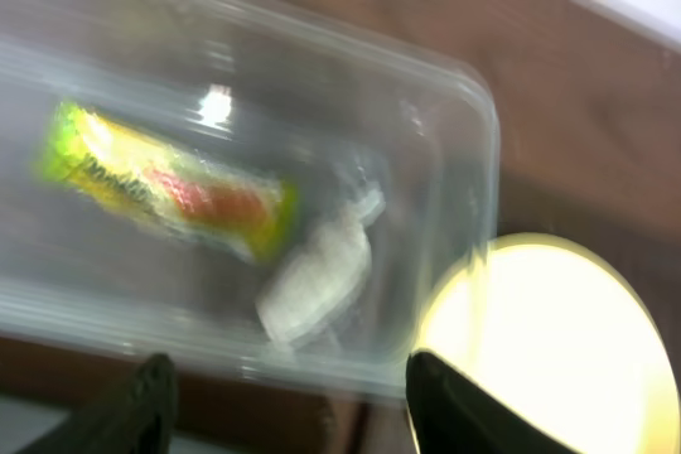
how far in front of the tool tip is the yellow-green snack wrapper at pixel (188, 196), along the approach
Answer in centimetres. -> 15.0 cm
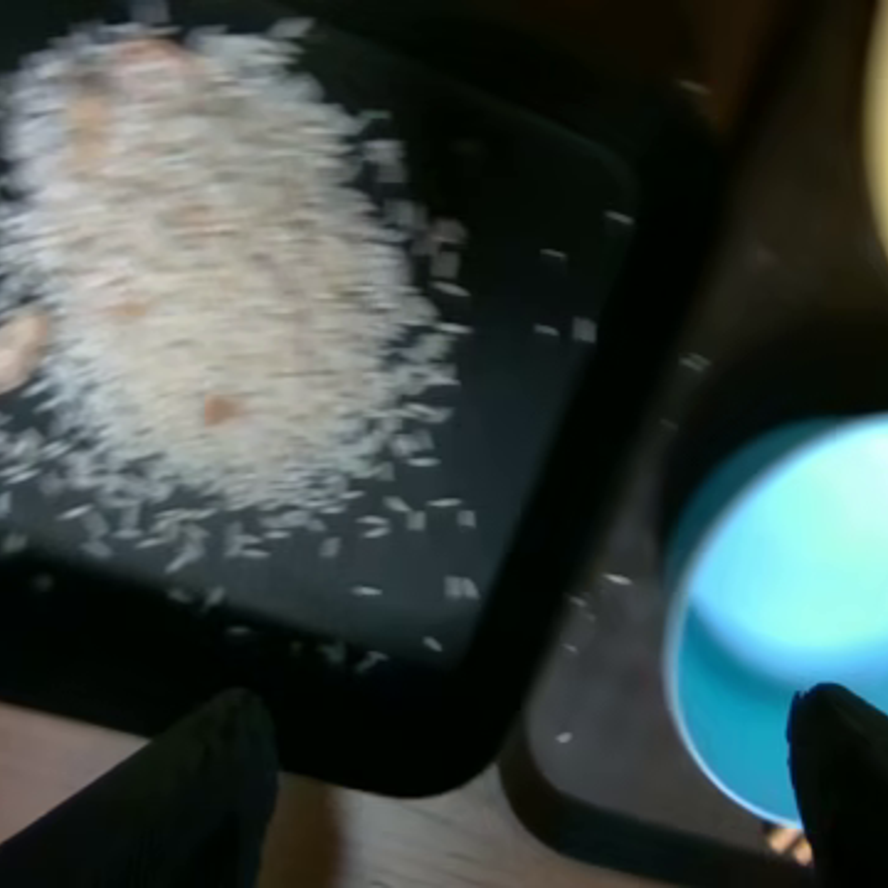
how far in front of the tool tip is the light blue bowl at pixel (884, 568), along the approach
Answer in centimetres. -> 13.8 cm
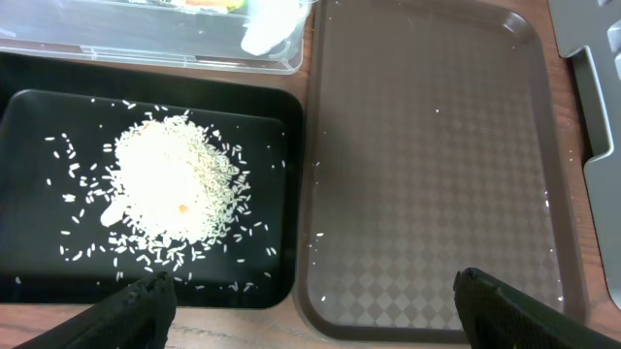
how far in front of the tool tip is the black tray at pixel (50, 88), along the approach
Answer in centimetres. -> 21.7 cm
